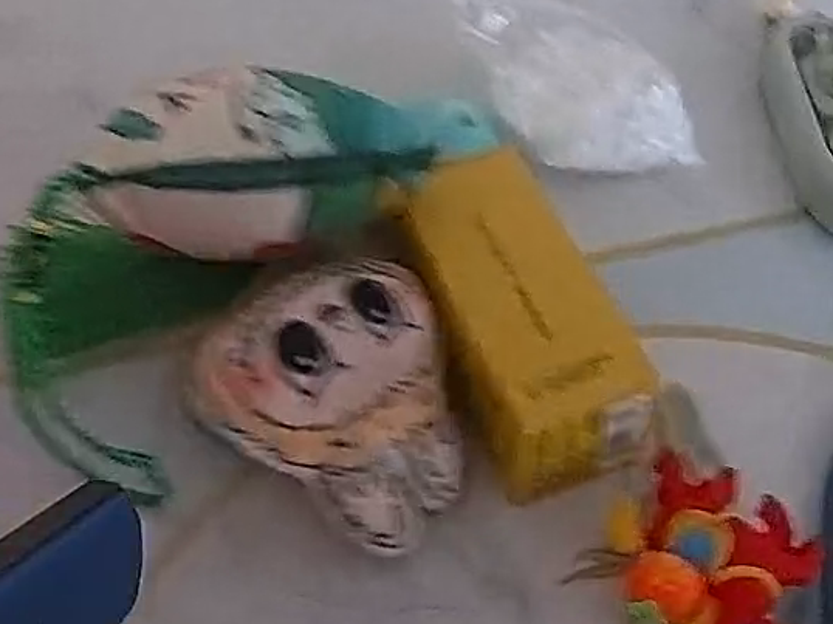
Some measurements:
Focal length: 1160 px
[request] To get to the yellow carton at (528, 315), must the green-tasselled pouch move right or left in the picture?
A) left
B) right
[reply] B)
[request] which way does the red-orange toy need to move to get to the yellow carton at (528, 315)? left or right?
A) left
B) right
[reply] A)
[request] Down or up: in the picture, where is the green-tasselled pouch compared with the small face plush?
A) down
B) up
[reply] B)
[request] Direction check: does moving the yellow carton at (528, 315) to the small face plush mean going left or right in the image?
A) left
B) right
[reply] A)
